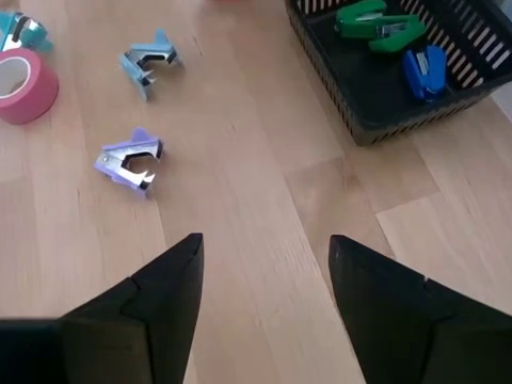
1. To find the pink tape roll located at (17,81) in the image after spotting the lilac staple remover located at (145,145), should I look right or left?
Left.
2. If the image were mirrored left to right before planning, on which side, right or left, would the small blue staple remover located at (24,32) appear?
Right.
3. With columns numbered from the left edge, is the column shift that would bring the black basket located at (493,57) to the centre positive or negative?
Negative.
4. Should a planner that only sees the left half of the picture be able to grasp the pink tape roll located at (17,81)?
Yes.
5. If this image were shown on a transparent display and viewed from its front, is the lilac staple remover located at (145,145) to the right or left of the small blue staple remover located at (24,32)?
Right.
6. Suppose you tipped the photo onto its side so its top edge faced right. Which of the lilac staple remover located at (145,145) or the pink tape roll located at (17,81) would sit nearer the left edge?
The lilac staple remover.
